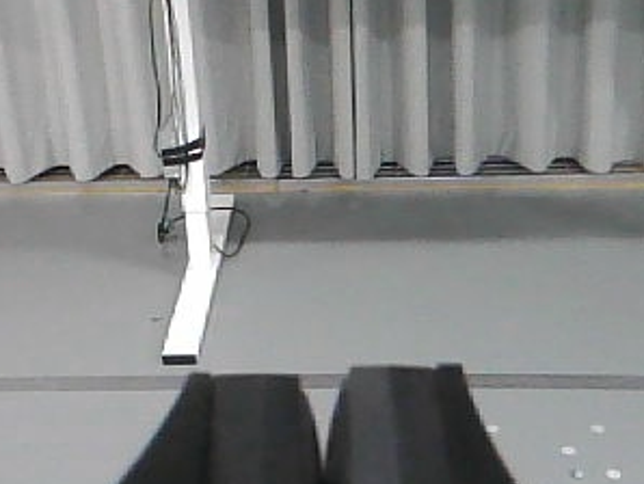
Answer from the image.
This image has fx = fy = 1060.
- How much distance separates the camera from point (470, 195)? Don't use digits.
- Two hundred forty-four centimetres.
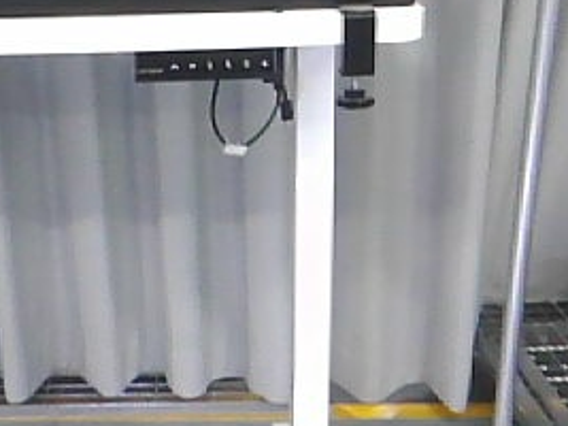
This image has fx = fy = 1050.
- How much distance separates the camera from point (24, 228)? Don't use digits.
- One hundred seventy-eight centimetres.
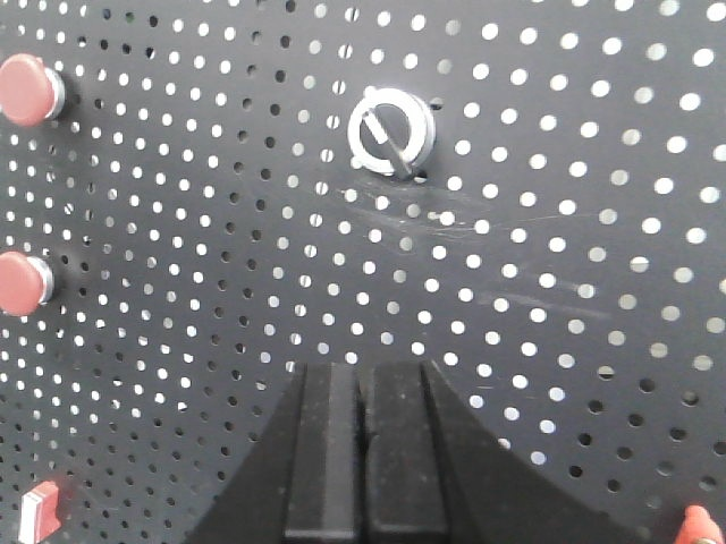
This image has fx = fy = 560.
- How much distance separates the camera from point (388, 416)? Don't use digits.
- Nine centimetres.
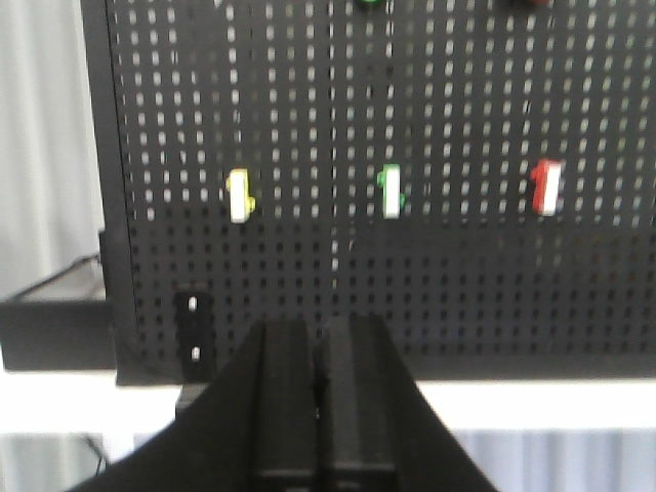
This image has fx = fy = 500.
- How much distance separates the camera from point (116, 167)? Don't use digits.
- Forty-three centimetres.
